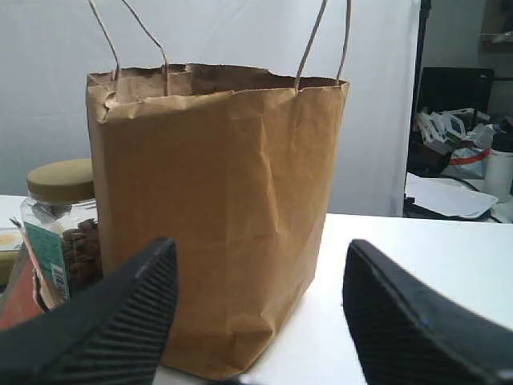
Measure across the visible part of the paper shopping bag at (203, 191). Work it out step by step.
True size ≈ 32.1 cm
Edge pixels: (179, 370), (220, 65)
Apparent size = √((220 − 179)² + (370 − 65)²) = 308 px
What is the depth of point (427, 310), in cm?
7.7
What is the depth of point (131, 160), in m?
0.282
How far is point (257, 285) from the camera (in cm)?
32.6
